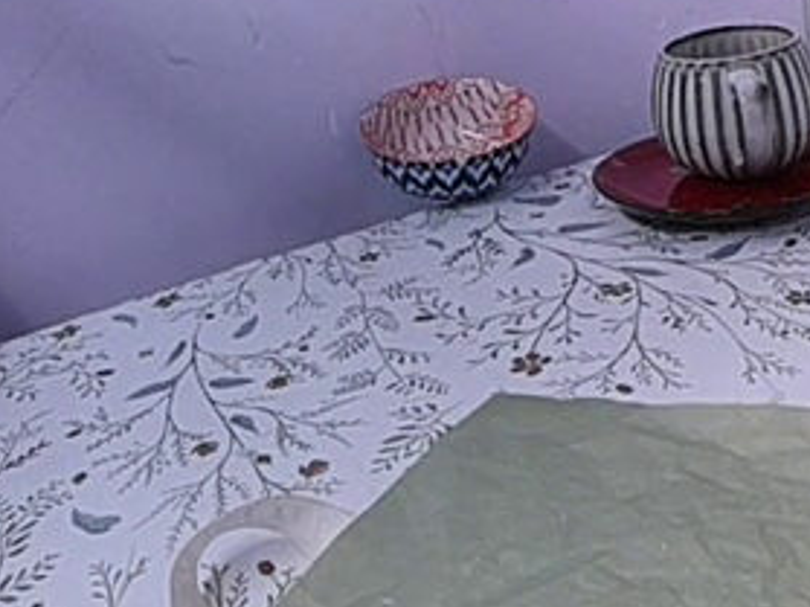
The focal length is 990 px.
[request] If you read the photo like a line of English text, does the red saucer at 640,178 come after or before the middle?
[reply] after
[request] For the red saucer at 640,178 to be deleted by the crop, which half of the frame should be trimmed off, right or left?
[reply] right
